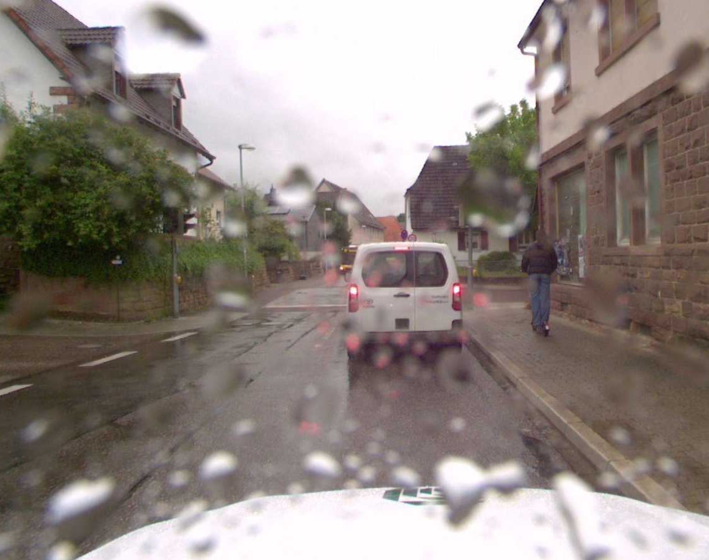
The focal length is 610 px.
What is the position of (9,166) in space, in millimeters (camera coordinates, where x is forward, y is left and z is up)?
(14083, 7374, 2461)

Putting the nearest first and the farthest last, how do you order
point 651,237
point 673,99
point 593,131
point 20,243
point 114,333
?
1. point 673,99
2. point 651,237
3. point 593,131
4. point 114,333
5. point 20,243

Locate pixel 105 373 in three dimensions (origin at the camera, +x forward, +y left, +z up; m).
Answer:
(16.31, 6.18, -2.32)

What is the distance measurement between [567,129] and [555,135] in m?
0.90

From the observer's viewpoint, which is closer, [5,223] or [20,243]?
[5,223]

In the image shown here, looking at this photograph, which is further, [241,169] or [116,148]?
[241,169]

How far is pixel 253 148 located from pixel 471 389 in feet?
66.2

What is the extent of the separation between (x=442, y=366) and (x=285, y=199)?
66801 mm

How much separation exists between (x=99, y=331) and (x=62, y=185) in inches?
141

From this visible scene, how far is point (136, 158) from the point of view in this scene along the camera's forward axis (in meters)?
15.9

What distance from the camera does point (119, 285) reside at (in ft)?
53.5

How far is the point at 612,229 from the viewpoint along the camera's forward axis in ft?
32.8

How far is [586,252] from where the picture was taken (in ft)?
36.2

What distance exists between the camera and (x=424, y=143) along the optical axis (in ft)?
55.8

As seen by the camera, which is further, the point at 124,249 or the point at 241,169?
the point at 241,169

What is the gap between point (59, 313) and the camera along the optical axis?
1624cm

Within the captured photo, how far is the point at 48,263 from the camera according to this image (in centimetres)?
1634

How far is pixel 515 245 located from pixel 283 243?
16.3 meters

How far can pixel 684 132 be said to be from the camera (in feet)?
23.6

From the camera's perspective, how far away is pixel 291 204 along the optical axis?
72.9 meters

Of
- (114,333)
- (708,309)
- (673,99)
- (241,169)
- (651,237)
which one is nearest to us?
(708,309)

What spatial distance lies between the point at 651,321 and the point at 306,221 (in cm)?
5136

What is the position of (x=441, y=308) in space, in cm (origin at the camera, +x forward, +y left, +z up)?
(889, -132, -40)
